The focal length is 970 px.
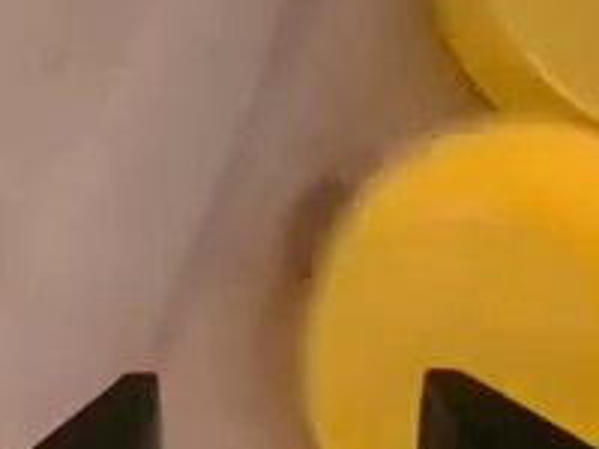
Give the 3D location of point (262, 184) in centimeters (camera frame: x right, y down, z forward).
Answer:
(-1.1, -1.1, 27.0)

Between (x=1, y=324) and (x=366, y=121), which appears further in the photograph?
(x=366, y=121)

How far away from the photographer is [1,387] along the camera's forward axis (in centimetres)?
23.7

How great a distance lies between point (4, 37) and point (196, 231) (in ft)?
0.24

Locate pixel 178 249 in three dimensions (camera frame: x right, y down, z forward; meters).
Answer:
(-0.033, 0.007, 0.259)

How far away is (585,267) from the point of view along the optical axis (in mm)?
278

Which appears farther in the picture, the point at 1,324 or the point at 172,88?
the point at 172,88

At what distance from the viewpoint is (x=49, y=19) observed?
0.26 m

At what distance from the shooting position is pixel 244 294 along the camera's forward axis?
0.861 feet

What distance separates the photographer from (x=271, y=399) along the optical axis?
0.851 feet

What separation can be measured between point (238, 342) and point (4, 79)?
0.09 meters

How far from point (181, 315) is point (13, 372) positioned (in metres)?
0.05

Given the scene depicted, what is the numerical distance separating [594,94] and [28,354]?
0.18m

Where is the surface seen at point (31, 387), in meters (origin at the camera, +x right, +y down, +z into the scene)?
(-0.068, 0.041, 0.240)

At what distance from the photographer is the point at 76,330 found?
0.807 feet

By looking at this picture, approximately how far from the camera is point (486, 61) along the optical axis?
27.3 centimetres

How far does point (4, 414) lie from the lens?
236 mm

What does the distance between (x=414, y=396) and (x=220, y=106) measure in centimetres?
9.6

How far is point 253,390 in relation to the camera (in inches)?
10.17

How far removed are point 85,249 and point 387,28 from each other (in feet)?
0.37
